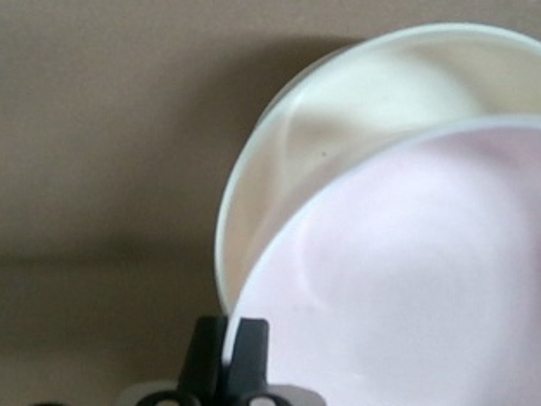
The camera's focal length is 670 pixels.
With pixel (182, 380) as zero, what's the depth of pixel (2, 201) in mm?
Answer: I'd say 67 millimetres.
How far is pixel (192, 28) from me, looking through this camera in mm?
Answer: Pixel (192, 28) sits about 199 millimetres away.
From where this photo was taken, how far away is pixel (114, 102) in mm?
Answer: Around 201 millimetres.
